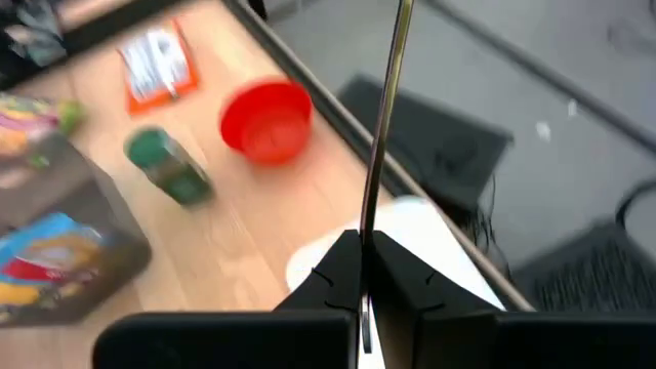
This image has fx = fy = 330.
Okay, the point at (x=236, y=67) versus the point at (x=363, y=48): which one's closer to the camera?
the point at (x=236, y=67)
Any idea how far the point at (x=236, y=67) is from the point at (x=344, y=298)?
approx. 53.2 centimeters
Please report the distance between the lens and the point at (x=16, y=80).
approx. 57.3 centimeters
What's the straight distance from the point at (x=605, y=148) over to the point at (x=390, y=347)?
approx. 160.2 centimeters
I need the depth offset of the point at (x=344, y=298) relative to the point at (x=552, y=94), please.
approx. -135.5 centimeters
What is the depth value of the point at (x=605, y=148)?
approx. 126.9 centimeters
